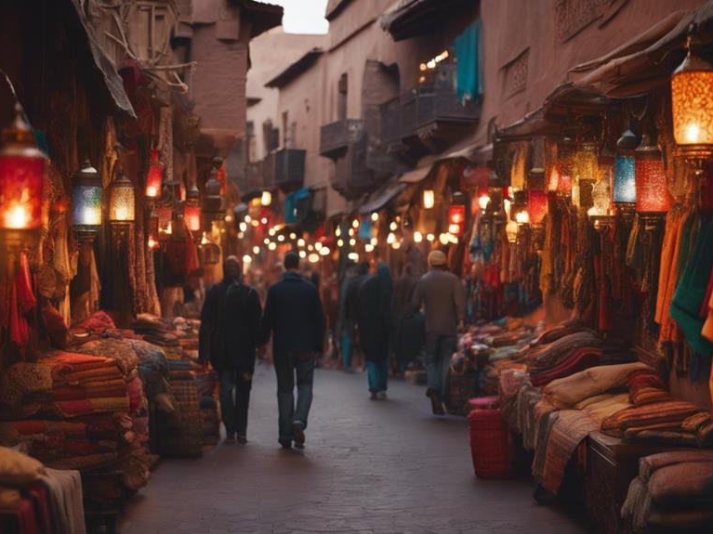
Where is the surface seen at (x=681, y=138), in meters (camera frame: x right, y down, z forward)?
(1.78, -0.70, 6.90)

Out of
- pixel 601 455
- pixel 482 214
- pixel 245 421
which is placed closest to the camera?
pixel 601 455

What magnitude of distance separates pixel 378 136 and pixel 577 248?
769 inches

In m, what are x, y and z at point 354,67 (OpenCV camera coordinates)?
(-0.05, -5.64, 35.32)

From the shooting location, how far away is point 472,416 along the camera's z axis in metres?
11.1

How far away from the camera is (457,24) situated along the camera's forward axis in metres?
24.5

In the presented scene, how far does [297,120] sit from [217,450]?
3155 cm

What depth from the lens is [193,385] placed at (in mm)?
12140

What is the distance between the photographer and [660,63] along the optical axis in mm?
8014

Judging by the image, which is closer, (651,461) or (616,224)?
(651,461)

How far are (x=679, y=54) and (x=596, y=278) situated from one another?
3.69 m

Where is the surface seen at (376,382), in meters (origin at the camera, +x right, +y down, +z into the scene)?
(0.29, 1.70, 18.47)

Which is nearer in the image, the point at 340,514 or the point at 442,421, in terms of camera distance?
the point at 340,514

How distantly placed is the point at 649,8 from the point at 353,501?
5162mm

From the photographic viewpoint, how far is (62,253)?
9279 millimetres

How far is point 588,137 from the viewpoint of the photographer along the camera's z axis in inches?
439

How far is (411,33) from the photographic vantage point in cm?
2712

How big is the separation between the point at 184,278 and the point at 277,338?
159 inches

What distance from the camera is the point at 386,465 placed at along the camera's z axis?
11.9 m

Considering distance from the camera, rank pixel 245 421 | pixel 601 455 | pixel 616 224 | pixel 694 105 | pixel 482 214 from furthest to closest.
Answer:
pixel 482 214 > pixel 245 421 > pixel 616 224 > pixel 601 455 > pixel 694 105

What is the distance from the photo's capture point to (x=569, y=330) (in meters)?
11.8

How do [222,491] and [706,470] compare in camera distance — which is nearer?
[706,470]

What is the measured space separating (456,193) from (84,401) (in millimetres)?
11344
